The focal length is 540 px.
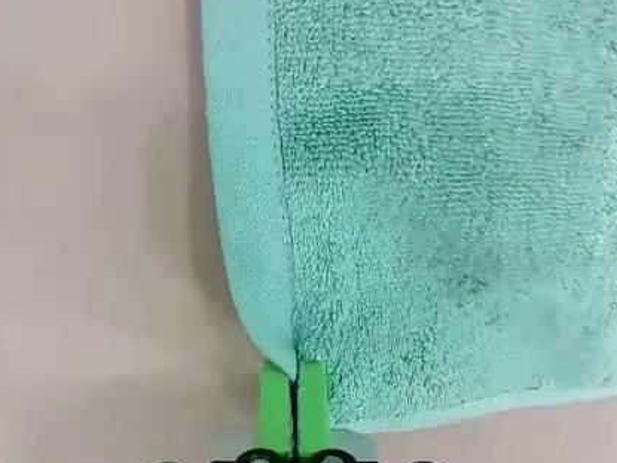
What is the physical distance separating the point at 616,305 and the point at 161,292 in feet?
0.51

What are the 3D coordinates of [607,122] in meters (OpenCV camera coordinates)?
(0.094, -0.035, 0.149)

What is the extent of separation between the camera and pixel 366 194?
145mm

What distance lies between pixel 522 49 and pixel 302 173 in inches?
2.83

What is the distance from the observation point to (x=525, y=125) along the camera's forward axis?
0.14 metres

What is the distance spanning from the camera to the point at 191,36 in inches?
4.96

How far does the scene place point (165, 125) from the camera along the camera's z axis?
0.433 ft

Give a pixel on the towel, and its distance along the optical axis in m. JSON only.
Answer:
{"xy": [479, 121], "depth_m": 0.143}

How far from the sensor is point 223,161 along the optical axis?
137 millimetres

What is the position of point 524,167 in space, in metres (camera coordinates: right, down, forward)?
(0.063, -0.019, 0.149)

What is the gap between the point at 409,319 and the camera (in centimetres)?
15.9

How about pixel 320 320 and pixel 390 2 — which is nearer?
pixel 390 2

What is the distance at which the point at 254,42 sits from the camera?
0.422 feet

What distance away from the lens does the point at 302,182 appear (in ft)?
0.47

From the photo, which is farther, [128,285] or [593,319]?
[593,319]

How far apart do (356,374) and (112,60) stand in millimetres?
114

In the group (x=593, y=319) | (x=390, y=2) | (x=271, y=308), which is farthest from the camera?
(x=593, y=319)

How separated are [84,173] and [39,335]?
0.172 ft
